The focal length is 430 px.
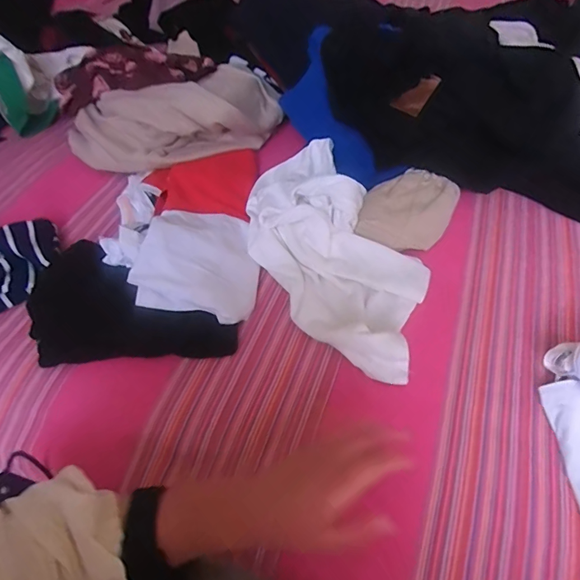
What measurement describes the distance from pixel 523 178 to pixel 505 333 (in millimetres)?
262

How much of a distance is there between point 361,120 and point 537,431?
0.447 m

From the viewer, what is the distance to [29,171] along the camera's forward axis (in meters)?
0.770

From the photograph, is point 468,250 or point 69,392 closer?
point 69,392

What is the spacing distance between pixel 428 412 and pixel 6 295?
54.1 cm

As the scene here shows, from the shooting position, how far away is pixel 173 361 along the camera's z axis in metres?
0.510

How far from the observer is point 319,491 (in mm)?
322

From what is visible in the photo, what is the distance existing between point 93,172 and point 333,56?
45.8 centimetres

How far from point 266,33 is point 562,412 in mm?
779

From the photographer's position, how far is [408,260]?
0.558 metres

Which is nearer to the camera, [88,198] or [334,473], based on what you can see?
[334,473]

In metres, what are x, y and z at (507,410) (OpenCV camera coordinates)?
(0.228, 0.126, 0.449)

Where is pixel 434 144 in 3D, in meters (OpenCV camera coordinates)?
(0.210, -0.211, 0.623)

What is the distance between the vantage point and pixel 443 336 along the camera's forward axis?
50.8cm

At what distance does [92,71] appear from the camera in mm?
729

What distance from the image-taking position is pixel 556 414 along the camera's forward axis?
1.426 ft

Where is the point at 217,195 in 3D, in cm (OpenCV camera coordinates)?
(-11.5, -15.0, 67.9)

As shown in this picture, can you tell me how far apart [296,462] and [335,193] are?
13.62 inches

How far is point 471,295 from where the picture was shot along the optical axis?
54.5cm

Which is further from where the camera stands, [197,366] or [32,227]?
[32,227]

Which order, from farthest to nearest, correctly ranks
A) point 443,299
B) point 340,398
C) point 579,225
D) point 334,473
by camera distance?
point 579,225, point 443,299, point 340,398, point 334,473

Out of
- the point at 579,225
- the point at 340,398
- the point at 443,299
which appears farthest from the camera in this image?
the point at 579,225

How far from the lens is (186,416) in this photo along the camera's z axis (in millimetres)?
469
